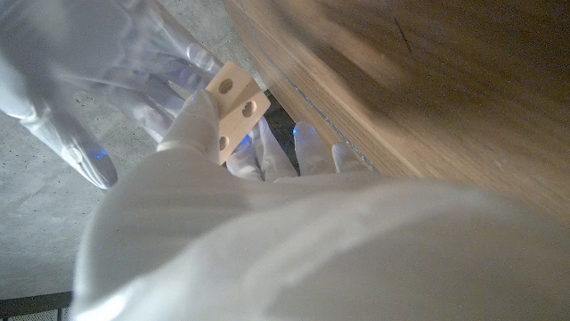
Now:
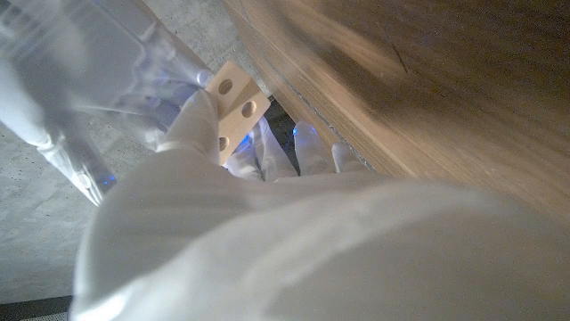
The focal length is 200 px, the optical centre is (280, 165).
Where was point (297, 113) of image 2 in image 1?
[294, 108]
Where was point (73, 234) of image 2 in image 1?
[62, 230]
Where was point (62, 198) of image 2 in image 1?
[50, 193]
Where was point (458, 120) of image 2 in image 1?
[467, 106]
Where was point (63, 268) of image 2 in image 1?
[52, 265]
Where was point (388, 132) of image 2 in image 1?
[389, 123]
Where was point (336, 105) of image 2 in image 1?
[333, 97]
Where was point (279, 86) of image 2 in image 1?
[276, 80]
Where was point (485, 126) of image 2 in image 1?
[499, 110]
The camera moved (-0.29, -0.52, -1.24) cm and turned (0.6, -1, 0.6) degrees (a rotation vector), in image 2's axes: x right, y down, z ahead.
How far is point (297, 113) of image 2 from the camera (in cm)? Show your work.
In image 1: (294, 108)
Lens distortion: small
Without the rotation = (294, 108) rotated by (-0.6, 1, -0.6) degrees = (297, 110)
Parallax in y = 110 - 113 = -3 px, too small to triangulate
Depth ≈ 54.3 cm
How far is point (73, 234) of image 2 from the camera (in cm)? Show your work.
In image 1: (62, 230)
Lens distortion: small
Without the rotation = (62, 230) rotated by (-0.6, 1, -0.6) degrees = (69, 233)
Parallax in x = 69 - 73 = -4 px, too small to triangulate
Depth ≈ 89.3 cm
